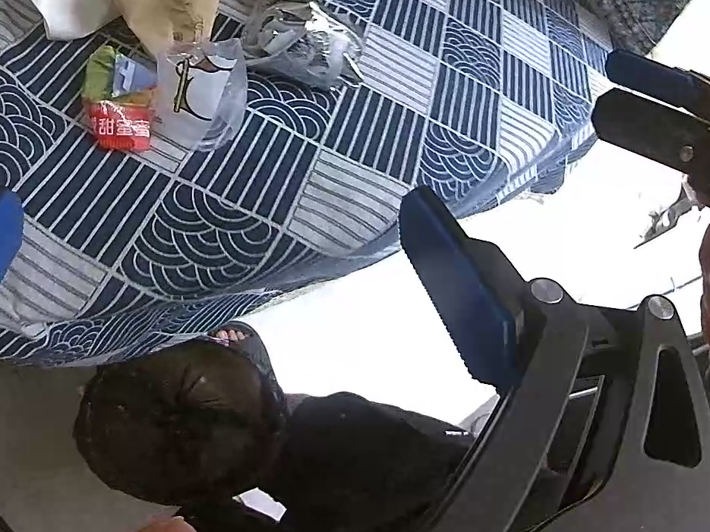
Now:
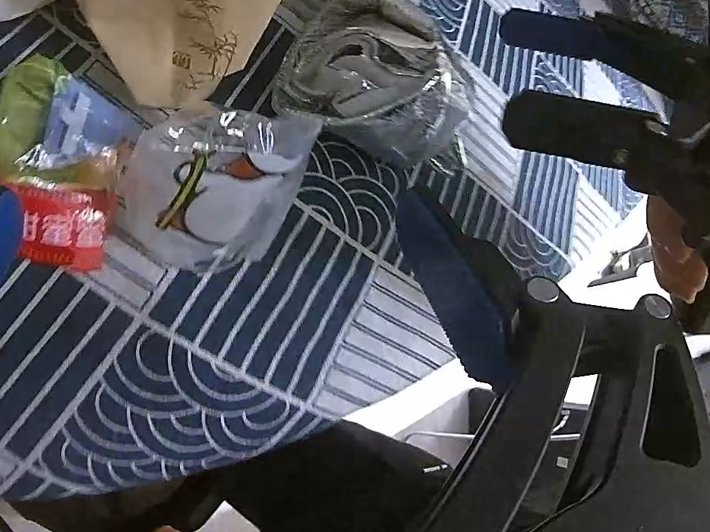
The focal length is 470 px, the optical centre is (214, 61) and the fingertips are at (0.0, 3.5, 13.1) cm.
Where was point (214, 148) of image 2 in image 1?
[192, 56]
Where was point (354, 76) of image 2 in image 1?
[270, 31]
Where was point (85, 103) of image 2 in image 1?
[132, 66]
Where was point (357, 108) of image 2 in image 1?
[275, 47]
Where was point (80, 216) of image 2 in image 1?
[135, 120]
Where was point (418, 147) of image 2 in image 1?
[325, 69]
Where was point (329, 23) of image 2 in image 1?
[260, 11]
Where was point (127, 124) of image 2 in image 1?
[155, 77]
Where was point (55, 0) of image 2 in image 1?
[107, 23]
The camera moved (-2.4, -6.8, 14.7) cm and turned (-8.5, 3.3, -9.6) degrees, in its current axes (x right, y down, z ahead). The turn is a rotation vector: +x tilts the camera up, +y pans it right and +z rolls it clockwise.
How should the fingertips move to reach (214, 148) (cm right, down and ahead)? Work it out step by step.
Match in image 1: (192, 56)
Lens distortion: small
Without the rotation = (192, 56) rotated by (8.5, -3.3, 9.6) degrees = (171, -20)
Parallax in y = -20 - 148 = -168 px
Pixels from centre = -20 - 61 = -81 px
Depth = (focal length · move down - pixels from centre · move ahead) / parallax = (470 · (-6.8) - (-81) · 14.7) / (-168) = (-3196 - (-1190.7)) / (-168) = -2005.3 / (-168) = 11.9 cm
Right of the camera = (x - centre x) · depth / focal length = (214 - 214) · 11.9 / 470 = 0.0 cm
Down from the camera = (y - centre y) · depth / focal length = (148 - 61) · 11.9 / 470 = 2.2 cm
From the fingertips = (right, down, depth) - fingertips = (0.0, 2.2, 11.9) - (0.0, 3.5, 13.1) = (0.0, -1.3, -1.2) cm
Between the fingers? maybe
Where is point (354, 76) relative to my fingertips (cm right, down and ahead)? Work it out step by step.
Match in image 1: (270, 31)
Lens distortion: small
Without the rotation = (270, 31) rotated by (8.5, -3.3, 9.6) degrees = (254, -32)
Parallax in y = -32 - 76 = -108 px
Pixels from centre = -32 - 61 = -93 px
Depth = (focal length · move down - pixels from centre · move ahead) / parallax = (470 · (-6.8) - (-93) · 14.7) / (-108) = (-3196 - (-1367.1)) / (-108) = -1828.9 / (-108) = 16.9 cm
Right of the camera ≈ 5.2 cm
Down from the camera ≈ 0.5 cm
From the fingertips = (right, down, depth) - fingertips = (5.2, 0.5, 16.9) - (0.0, 3.5, 13.1) = (5.2, -3.0, 3.8) cm
Between the fingers? no
